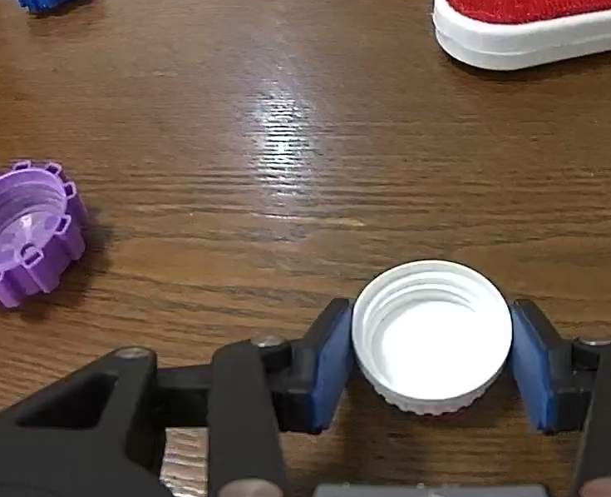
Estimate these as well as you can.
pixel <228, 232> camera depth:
0.21 meters
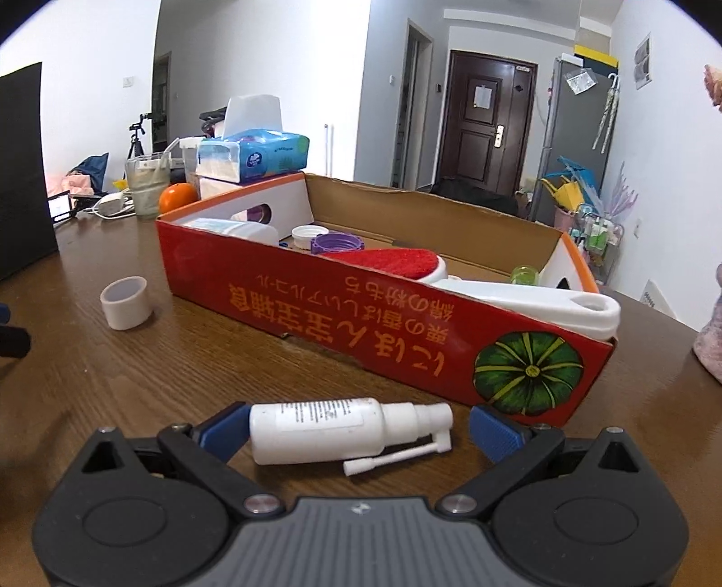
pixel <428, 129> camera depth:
3.61 meters
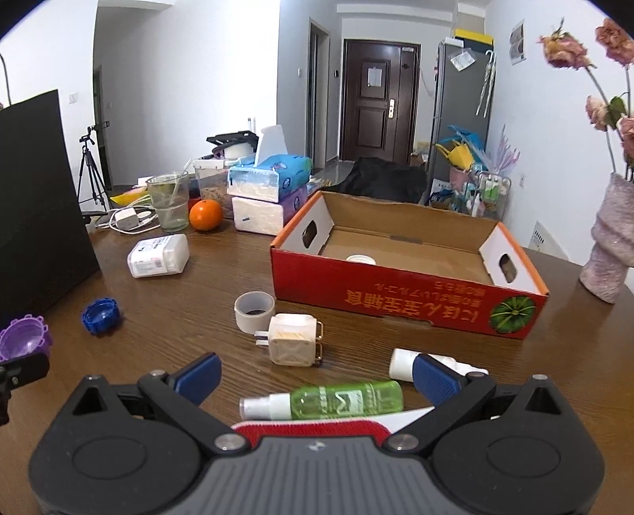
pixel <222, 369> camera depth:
0.27 meters
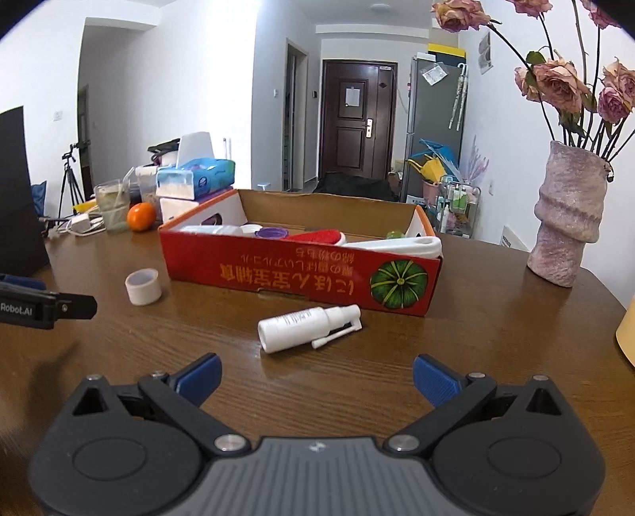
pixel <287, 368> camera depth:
0.24 meters
